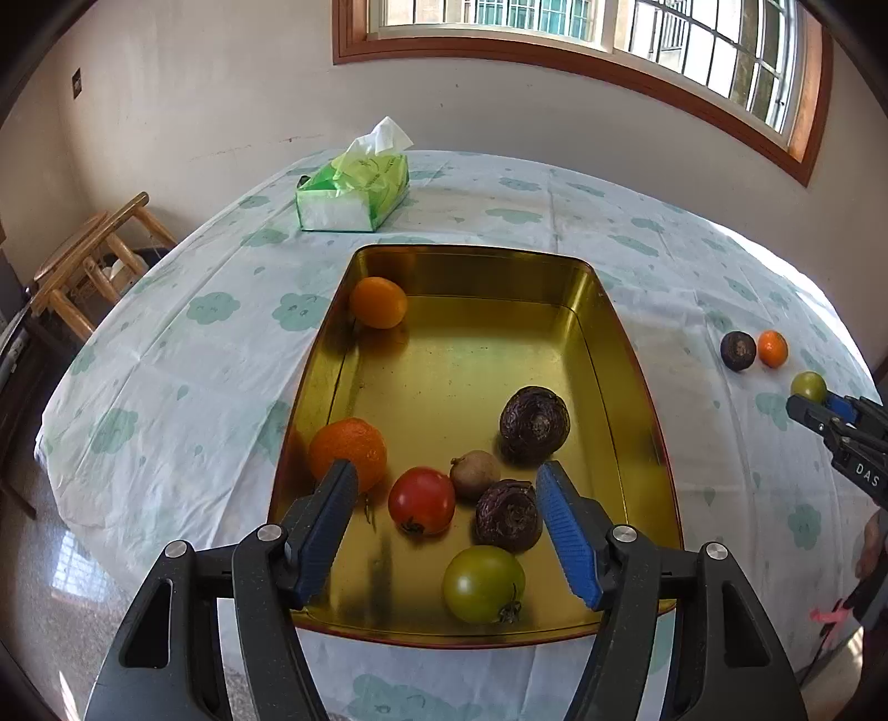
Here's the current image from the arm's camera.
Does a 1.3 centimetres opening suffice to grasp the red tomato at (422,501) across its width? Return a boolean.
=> False
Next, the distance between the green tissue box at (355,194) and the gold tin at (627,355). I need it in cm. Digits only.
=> 28.9
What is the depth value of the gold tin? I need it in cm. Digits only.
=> 17.5
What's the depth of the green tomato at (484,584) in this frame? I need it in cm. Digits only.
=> 11.5
